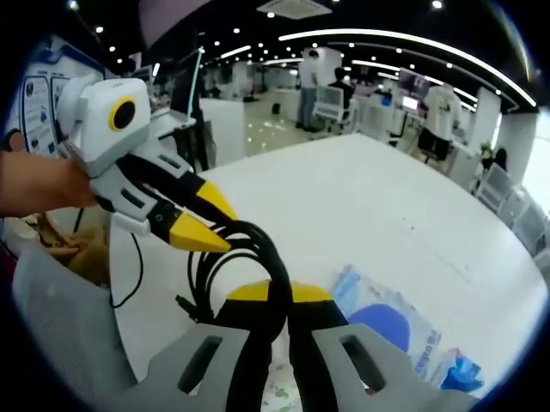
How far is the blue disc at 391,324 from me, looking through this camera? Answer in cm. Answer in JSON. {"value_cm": 17.7}
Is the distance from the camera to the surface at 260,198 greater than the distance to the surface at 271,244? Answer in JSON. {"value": true}
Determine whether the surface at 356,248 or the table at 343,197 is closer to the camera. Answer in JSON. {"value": "surface at 356,248"}
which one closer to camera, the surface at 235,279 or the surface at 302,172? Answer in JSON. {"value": "surface at 235,279"}
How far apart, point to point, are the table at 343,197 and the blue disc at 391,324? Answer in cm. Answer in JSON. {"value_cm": 31.3}
